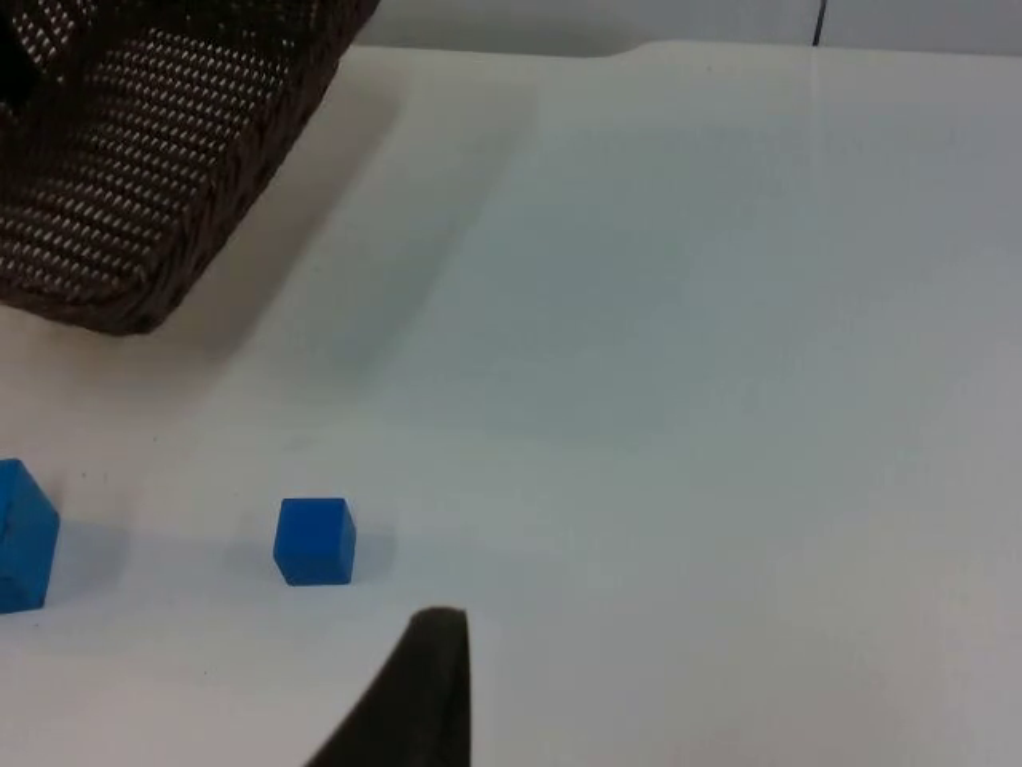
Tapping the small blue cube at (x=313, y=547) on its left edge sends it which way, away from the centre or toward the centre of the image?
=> toward the centre
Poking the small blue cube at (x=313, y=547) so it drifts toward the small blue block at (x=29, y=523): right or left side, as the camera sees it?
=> right
